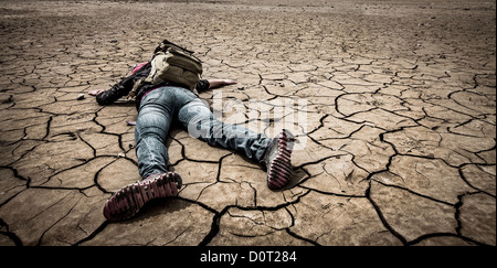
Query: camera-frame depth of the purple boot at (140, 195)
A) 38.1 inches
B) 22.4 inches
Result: A)
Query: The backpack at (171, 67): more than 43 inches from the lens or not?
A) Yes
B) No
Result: A)
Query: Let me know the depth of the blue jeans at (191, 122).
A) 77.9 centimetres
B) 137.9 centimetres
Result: B)
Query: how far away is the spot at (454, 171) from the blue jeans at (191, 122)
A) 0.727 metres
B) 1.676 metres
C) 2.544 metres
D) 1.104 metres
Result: D)
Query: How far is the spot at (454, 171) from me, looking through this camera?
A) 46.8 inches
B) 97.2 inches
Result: A)
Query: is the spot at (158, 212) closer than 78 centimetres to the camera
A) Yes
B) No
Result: B)
